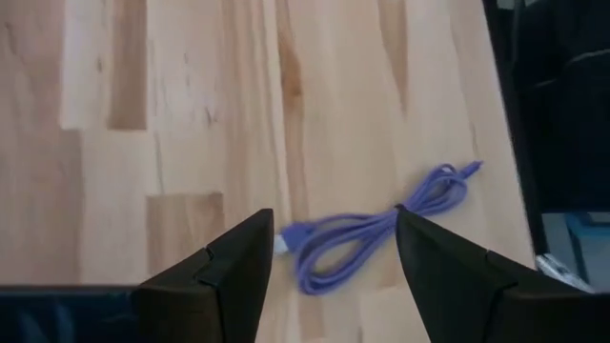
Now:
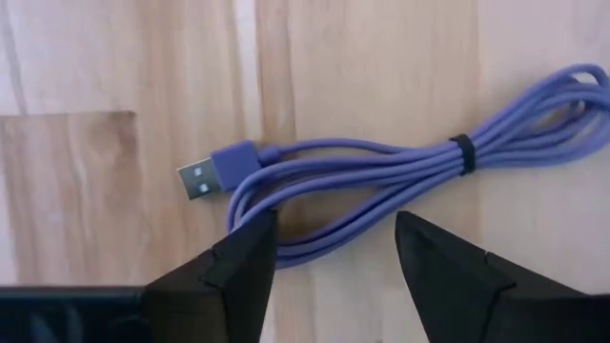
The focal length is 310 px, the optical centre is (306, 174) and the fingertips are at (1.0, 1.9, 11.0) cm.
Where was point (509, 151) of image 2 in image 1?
[423, 208]
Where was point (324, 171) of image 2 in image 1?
[334, 234]
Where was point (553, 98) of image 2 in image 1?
[436, 179]
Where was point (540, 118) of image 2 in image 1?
[433, 190]
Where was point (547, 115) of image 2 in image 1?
[435, 188]
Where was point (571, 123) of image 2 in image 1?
[446, 191]
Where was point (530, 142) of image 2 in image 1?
[431, 202]
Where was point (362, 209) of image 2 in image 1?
[353, 257]
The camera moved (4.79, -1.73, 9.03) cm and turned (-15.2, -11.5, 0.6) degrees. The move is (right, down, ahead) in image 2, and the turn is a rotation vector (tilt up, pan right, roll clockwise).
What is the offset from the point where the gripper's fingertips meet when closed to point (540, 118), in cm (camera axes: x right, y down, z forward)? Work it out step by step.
Match in image 1: (433, 190)
Lens distortion: too large to triangulate
Depth by eye ≈ 11.4 cm
Right of the camera = (x - centre x) · depth / focal length = (540 - 306) · 11.4 / 310 = 8.6 cm
Down from the camera = (y - centre y) · depth / focal length = (118 - 174) · 11.4 / 310 = -2.1 cm
From the fingertips = (right, down, depth) - fingertips = (8.6, -2.1, 11.4) - (1.0, 1.9, 11.0) = (7.6, -4.0, 0.4) cm
Is that point where the fingertips would close? no
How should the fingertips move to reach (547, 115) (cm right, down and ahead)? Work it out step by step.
Match in image 1: (435, 188)
Lens distortion: too large to triangulate
Depth by eye ≈ 11.4 cm
Right of the camera = (x - centre x) · depth / focal length = (547 - 306) · 11.4 / 310 = 8.9 cm
Down from the camera = (y - centre y) · depth / focal length = (115 - 174) · 11.4 / 310 = -2.2 cm
From the fingertips = (right, down, depth) - fingertips = (8.9, -2.2, 11.4) - (1.0, 1.9, 11.0) = (7.9, -4.1, 0.4) cm
Is that point where the fingertips would close? no
